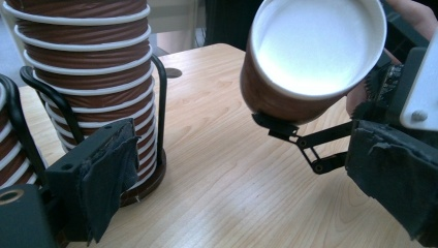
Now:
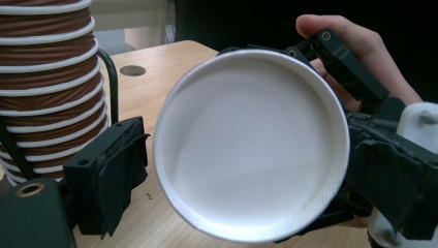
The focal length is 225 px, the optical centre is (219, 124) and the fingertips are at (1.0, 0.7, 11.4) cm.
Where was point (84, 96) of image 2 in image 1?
[139, 96]
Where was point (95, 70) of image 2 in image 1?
[149, 73]
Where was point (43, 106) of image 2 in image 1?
[108, 105]
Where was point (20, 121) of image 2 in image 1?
[88, 117]
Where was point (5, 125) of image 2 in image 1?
[77, 121]
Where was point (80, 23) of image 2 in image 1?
[140, 30]
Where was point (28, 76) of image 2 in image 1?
[97, 78]
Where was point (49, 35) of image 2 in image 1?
[117, 42]
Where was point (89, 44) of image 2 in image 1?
[145, 49]
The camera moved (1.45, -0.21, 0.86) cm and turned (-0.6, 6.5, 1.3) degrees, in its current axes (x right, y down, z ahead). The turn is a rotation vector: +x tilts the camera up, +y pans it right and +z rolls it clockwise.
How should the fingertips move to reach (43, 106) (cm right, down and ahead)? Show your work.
Match in image 1: (108, 105)
Lens distortion: small
With the camera's turn undone = (108, 105) rotated by (0.6, -6.5, -1.3) degrees = (74, 104)
Disparity in x = 74 - 43 = 31 px
Pixels from centre = 74 - 219 = -145 px
Depth = (focal length * move right - pixels from centre * move ahead) / disparity = (225 * 1.45 - (-145) * 0.86) / 31 = (326.25 - (-124.7)) / 31 = 450.95 / 31 = 14.5 cm
Right of the camera = (x - centre x) * depth / focal length = (43 - 219) * 14.5 / 225 = -11.3 cm
Down from the camera = (y - centre y) * depth / focal length = (106 - 124) * 14.5 / 225 = -1.2 cm
Offset = (right, down, depth) - fingertips = (-11.3, -1.2, 14.5) - (1.0, 0.7, 11.4) = (-12.3, -1.9, 3.1) cm
Between the fingers? no
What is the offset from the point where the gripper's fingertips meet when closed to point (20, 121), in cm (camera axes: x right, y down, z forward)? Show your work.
Match in image 1: (88, 117)
Lens distortion: small
With the camera's turn undone = (88, 117) rotated by (0.6, -6.5, -1.3) degrees = (51, 118)
Disparity in x = 51 - 20 = 31 px
Pixels from centre = 51 - 219 = -168 px
Depth = (focal length * move right - pixels from centre * move ahead) / disparity = (225 * 1.45 - (-168) * 0.86) / 31 = (326.25 - (-144.48)) / 31 = 470.73 / 31 = 15.2 cm
Right of the camera: about -13.6 cm
Down from the camera: about -0.2 cm
Offset = (right, down, depth) - fingertips = (-13.6, -0.2, 15.2) - (1.0, 0.7, 11.4) = (-14.6, -0.9, 3.8) cm
Between the fingers? no
